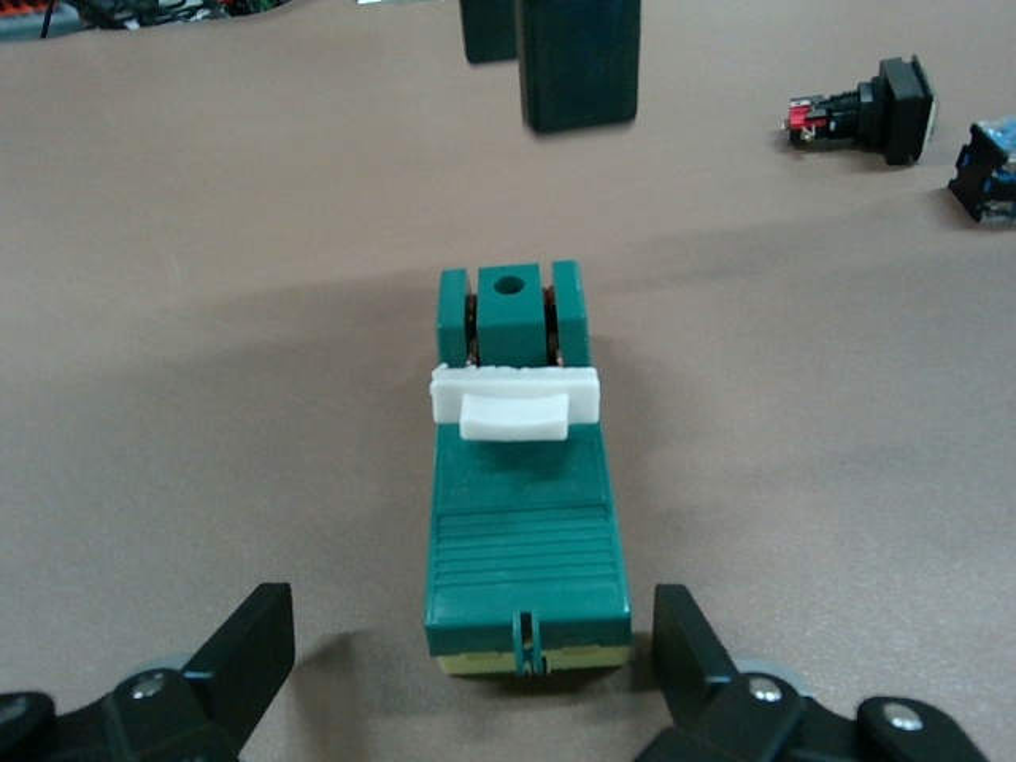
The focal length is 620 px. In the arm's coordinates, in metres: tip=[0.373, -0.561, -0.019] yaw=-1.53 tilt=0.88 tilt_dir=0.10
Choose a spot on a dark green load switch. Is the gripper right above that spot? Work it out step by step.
Dark green load switch: pixel (519, 523)
Spot straight below the gripper: (474, 620)
Offset right in the image ≈ 0.015 m
Offset up in the image ≈ 0.005 m
Image right, in the arm's axes = (cos(yaw), sin(yaw)) = (cos(-1.53), sin(-1.53)) = (0.041, -0.999)
Image up, in the arm's axes = (-sin(yaw), cos(yaw)) = (0.999, 0.041)
Move = offset right · image right + offset up · image up = 0.015 · (0.041, -0.999) + 0.005 · (0.999, 0.041) = (0.006, -0.015) m
New position = tip + move = (0.373, -0.561) + (0.006, -0.015) = (0.379, -0.576) m
Length of the move = √(0.006² + (-0.015)²) = 0.016 m
Lined up (within 0.02 m)? 0.016 < 0.02, so yes
